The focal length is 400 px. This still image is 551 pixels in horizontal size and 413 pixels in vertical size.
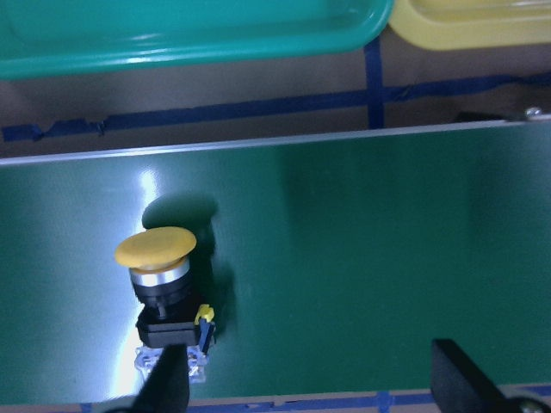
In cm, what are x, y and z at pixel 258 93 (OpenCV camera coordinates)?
(-1.2, -7.2, 25.5)

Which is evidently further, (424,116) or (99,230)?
(424,116)

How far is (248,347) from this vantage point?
0.751 ft

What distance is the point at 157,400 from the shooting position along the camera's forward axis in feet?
0.363

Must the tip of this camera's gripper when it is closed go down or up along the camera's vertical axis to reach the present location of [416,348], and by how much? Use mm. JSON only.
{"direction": "down", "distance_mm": 22}

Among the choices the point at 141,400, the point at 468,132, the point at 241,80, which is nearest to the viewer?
the point at 141,400

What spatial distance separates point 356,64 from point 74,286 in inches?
8.32

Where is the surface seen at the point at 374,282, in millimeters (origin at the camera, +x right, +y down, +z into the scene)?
(52, 41, 215)

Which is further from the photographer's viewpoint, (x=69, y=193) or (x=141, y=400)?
(x=69, y=193)

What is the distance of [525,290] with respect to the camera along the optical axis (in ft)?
0.696

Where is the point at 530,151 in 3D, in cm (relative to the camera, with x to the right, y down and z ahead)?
(12.2, -2.7, 19.2)

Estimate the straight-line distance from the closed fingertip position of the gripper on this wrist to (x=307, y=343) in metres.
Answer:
0.070

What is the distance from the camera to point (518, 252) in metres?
0.207

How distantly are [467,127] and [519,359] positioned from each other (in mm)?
135

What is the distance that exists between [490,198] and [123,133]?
0.731ft

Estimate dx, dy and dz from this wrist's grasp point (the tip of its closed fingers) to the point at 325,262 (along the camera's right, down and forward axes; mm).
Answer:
(14, -28, 53)

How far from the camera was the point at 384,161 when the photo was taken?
0.643 ft

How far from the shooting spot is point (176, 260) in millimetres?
195

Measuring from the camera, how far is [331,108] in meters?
0.257

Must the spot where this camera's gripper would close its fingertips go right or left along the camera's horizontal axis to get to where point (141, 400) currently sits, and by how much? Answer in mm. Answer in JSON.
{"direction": "left", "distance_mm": 49}

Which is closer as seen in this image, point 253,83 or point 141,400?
point 141,400

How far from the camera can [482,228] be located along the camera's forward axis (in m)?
0.204

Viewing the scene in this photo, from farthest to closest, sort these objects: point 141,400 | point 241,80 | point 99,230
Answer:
point 241,80, point 99,230, point 141,400

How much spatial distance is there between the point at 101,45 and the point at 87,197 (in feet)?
0.320

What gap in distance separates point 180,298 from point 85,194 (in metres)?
0.073

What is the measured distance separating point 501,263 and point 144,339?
0.187m

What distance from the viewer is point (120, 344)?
23.2 cm
